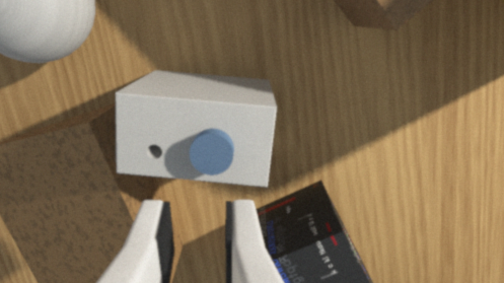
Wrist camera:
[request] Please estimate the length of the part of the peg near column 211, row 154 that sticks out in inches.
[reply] 0.3
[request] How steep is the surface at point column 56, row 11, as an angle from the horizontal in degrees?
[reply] 50
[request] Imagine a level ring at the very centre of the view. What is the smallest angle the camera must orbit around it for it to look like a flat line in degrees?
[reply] 72
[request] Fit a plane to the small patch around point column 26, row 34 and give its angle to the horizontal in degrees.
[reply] 36
